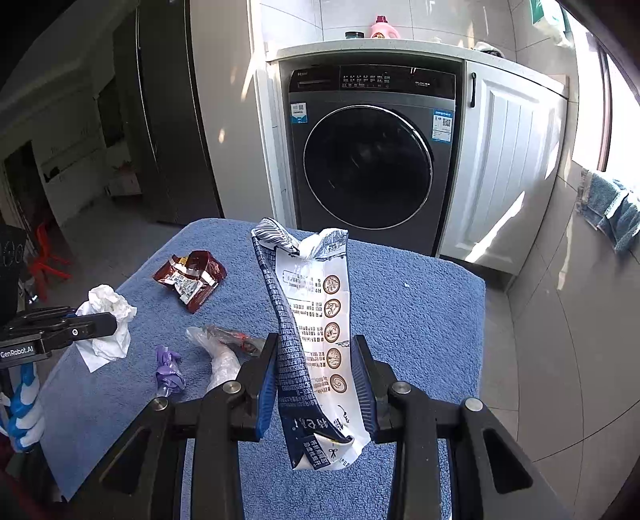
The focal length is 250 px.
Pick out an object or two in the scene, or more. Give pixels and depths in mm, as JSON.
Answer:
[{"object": "white cabinet", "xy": [507, 160], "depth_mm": 566}, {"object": "dark front-loading washing machine", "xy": [367, 167], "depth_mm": 782}, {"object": "small purple scrap", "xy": [167, 367], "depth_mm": 213}, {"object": "tissue", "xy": [105, 307], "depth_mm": 140}]

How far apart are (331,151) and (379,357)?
76.7 cm

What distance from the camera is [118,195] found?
234.2 cm

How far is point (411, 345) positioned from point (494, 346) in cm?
73.7

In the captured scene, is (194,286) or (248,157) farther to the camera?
(248,157)

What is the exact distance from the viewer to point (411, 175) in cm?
73.5

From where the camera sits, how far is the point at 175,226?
1554 millimetres

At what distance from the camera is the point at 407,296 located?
0.308m

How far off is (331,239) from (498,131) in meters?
0.843

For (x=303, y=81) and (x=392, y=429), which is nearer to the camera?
(x=392, y=429)

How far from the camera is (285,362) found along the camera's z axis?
3.96 inches

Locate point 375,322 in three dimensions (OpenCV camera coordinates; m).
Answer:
(0.071, 0.052, 0.283)

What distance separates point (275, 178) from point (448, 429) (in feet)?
3.366

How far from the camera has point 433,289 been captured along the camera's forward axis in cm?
31.3

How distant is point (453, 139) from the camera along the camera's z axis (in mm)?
616

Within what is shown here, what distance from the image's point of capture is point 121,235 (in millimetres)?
1720

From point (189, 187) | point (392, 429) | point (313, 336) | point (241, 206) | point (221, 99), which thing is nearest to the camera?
point (392, 429)

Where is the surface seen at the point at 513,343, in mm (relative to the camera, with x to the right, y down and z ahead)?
(766, 250, 700)
